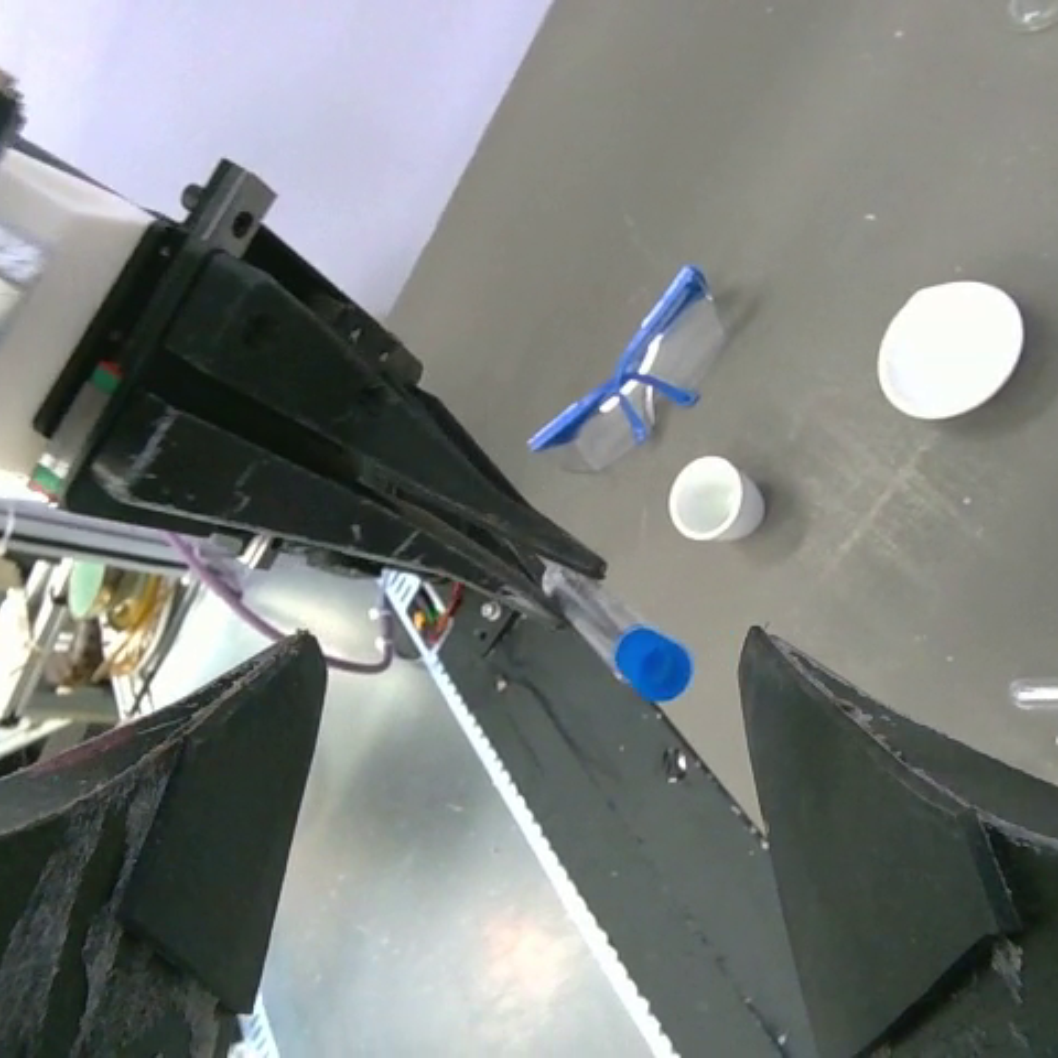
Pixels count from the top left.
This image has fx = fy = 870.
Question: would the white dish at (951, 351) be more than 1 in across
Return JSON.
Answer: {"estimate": true}

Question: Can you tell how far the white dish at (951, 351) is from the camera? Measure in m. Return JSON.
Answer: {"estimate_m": 0.402}

